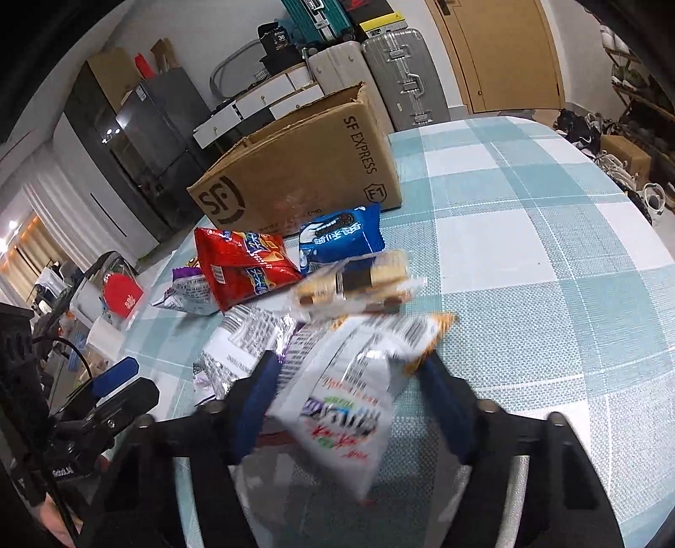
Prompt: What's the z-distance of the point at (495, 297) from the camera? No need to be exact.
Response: Depth: 15 cm.

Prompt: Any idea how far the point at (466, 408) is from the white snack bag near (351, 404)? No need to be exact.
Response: Just about 5 cm.

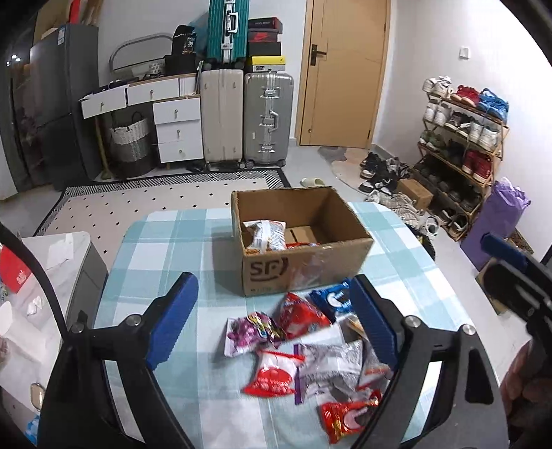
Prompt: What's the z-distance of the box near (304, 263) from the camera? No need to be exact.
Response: Depth: 36 cm.

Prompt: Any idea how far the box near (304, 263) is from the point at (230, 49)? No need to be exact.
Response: Just about 171 cm.

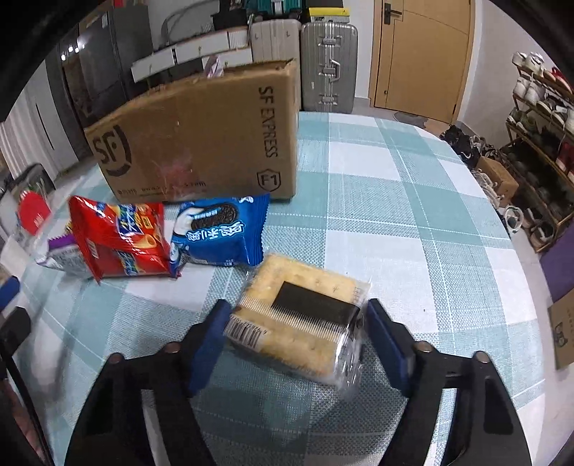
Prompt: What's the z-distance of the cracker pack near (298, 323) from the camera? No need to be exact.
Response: Depth: 11 cm.

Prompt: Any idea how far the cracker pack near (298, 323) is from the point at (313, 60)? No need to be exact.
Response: Just about 162 cm.

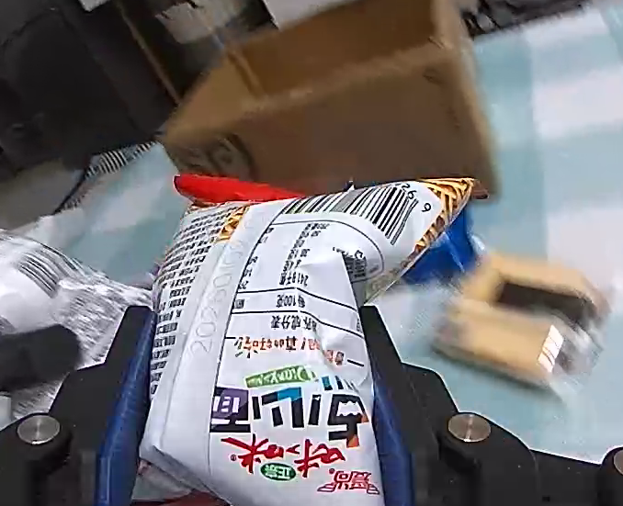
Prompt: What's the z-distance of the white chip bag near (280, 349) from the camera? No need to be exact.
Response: Depth: 10 cm.

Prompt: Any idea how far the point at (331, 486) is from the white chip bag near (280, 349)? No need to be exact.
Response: Just about 3 cm.

